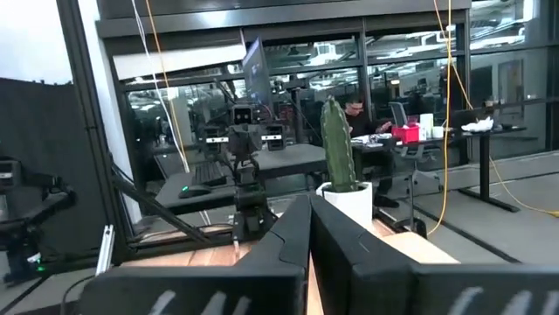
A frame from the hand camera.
(1) For this photo, is pixel (x=398, y=159) or pixel (x=41, y=110) closer to the camera? Reply in plain English.
Solution: Looking at pixel (x=398, y=159) and pixel (x=41, y=110), the camera sits closer to pixel (x=41, y=110).
(2) Do you think pixel (x=545, y=187) or pixel (x=11, y=106) is closer to the camera? Reply in plain English.
Solution: Between pixel (x=545, y=187) and pixel (x=11, y=106), the one that comes first in depth is pixel (x=11, y=106).
(3) Say how far pixel (x=41, y=110) is from pixel (x=132, y=132). Reply in plain English.
Solution: Straight-line distance, pixel (x=41, y=110) to pixel (x=132, y=132): 0.99 metres.
(4) At what distance from the camera does pixel (x=518, y=162) appear? Reply in plain English.
Solution: Looking through the camera, pixel (x=518, y=162) is about 4.21 metres away.
(5) Measure the straight-line distance from pixel (x=398, y=159) to pixel (x=518, y=162). Reply in plain English.
Solution: The distance of pixel (x=398, y=159) from pixel (x=518, y=162) is about 2.16 metres.
(6) Camera-to-pixel (x=298, y=28) range? Reply in plain English.
Solution: Pixel (x=298, y=28) is at a depth of 3.66 metres.
(7) Distance of pixel (x=298, y=28) relative to pixel (x=545, y=187)? Reply in plain English.
Solution: The distance separating pixel (x=545, y=187) and pixel (x=298, y=28) is roughly 3.48 metres.
(8) Report the depth value at pixel (x=132, y=132). Reply in plain English.
Solution: The distance between the camera and pixel (x=132, y=132) comes out to 3.54 metres.
